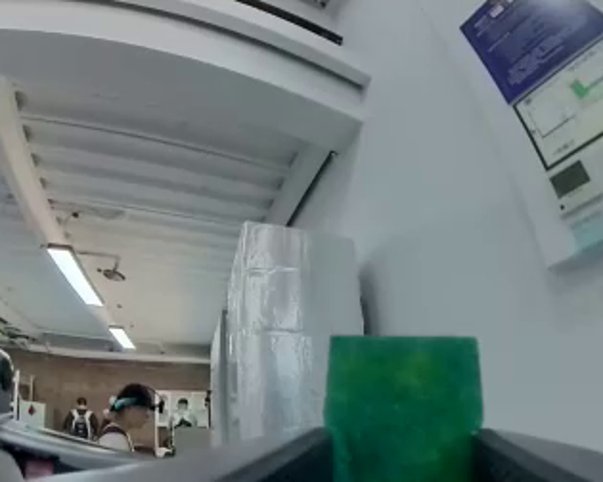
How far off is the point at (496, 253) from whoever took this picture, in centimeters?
approximately 53.6 cm
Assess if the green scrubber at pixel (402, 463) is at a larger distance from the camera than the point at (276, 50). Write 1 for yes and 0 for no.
0
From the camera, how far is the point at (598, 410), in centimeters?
approximately 24.6 cm
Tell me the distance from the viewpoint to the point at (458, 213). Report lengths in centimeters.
approximately 67.6 cm
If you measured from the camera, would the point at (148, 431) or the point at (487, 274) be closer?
the point at (487, 274)
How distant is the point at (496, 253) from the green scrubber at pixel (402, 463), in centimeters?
approximately 60.3 cm
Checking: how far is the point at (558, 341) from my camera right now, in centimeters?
approximately 35.4 cm
